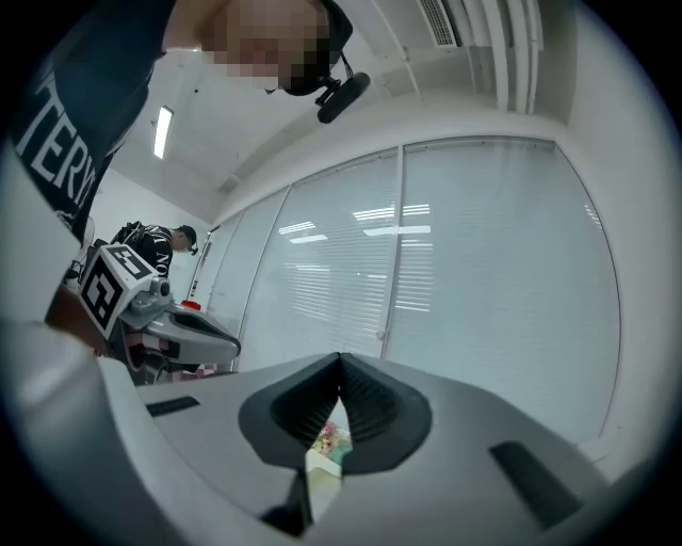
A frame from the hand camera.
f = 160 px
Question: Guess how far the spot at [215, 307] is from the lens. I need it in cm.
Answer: 142.0 centimetres.

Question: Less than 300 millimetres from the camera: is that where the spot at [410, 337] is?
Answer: Nope.

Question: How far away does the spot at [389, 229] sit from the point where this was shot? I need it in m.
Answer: 0.734 metres.

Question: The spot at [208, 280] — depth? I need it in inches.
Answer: 71.0 inches.

